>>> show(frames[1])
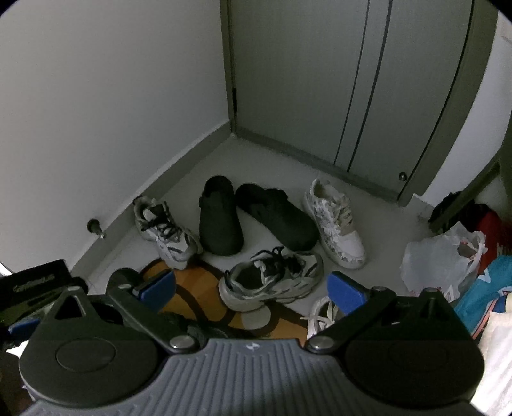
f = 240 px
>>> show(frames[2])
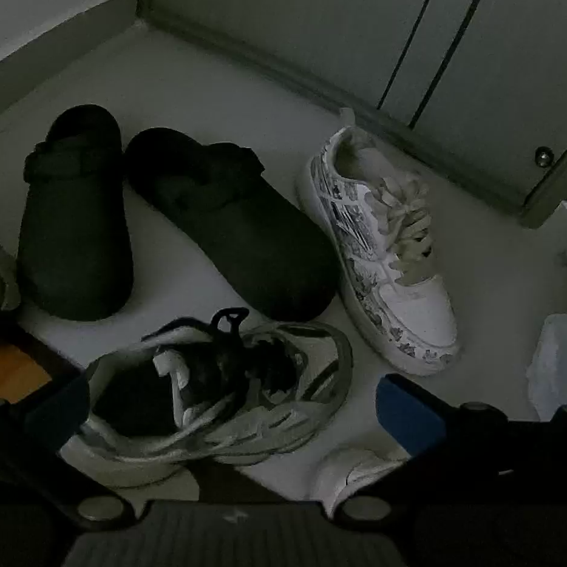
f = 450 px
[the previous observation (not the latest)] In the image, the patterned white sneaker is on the left.
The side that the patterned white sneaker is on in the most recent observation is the right.
